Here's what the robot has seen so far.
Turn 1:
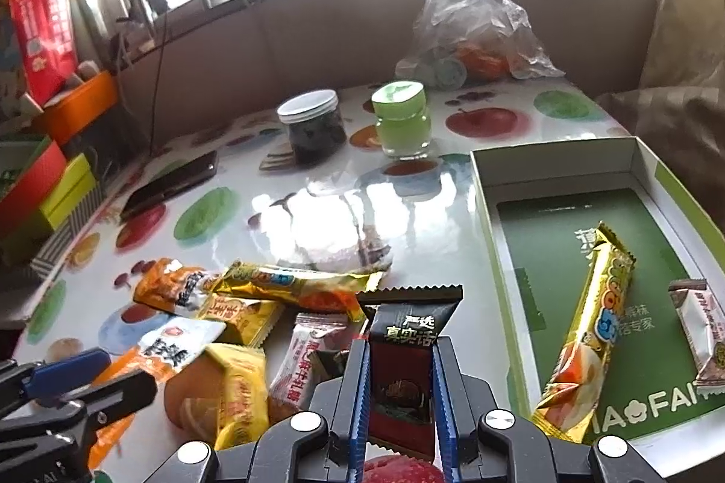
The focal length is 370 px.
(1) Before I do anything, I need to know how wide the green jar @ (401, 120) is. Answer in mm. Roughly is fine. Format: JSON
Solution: {"answer_mm": 54}
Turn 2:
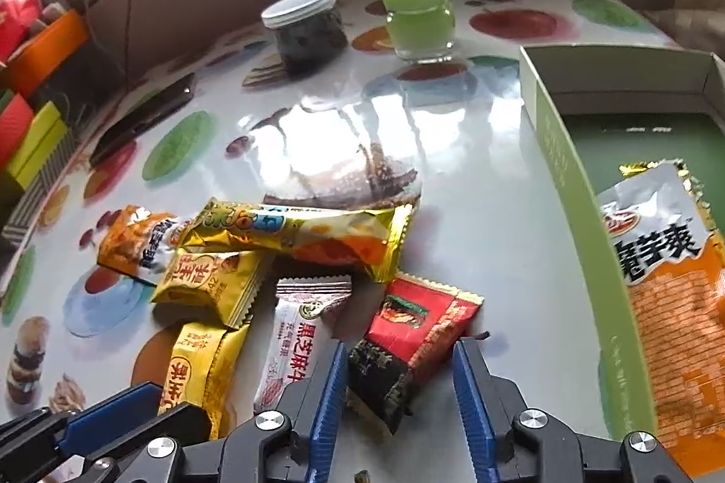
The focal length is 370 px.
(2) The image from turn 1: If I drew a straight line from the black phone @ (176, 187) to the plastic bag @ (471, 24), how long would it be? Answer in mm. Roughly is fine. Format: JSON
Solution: {"answer_mm": 445}
